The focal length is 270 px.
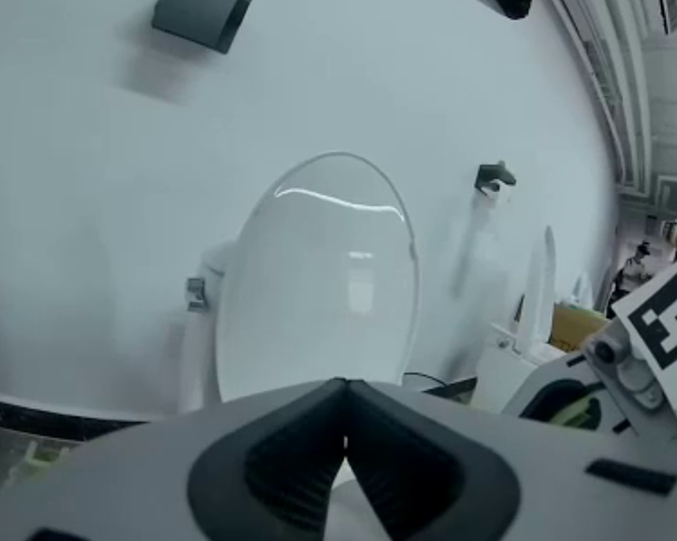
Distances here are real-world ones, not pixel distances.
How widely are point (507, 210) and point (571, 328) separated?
0.827 m

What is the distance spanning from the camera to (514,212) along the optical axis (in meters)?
1.214

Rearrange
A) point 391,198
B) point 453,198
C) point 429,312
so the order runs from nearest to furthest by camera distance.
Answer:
point 391,198, point 453,198, point 429,312

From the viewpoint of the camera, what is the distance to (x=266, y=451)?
0.066m

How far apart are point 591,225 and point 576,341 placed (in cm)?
190.9

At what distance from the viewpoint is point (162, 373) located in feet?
1.929

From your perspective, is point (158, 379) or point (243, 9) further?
point (158, 379)

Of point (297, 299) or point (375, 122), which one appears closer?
point (297, 299)

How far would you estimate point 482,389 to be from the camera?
1.034m

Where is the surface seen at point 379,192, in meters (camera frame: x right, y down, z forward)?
(0.070, -0.133, 0.450)

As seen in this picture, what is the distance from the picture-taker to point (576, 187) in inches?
67.77

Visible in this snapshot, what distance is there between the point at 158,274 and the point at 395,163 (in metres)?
0.683

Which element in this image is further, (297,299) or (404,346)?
(404,346)

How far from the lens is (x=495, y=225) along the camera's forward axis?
1133 millimetres

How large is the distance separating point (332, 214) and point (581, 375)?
13.86 inches

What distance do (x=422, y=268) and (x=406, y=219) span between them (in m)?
0.500

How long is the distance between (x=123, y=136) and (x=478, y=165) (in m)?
1.134

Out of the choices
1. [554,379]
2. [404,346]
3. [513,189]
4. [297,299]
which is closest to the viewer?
[554,379]

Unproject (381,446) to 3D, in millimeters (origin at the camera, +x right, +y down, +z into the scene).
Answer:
(14, 59, 84)

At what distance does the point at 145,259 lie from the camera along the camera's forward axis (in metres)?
0.507

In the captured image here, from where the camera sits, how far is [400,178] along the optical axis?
0.784 m

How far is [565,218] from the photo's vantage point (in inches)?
66.72

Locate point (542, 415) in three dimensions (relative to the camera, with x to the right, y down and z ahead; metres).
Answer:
(0.160, 0.118, 0.175)
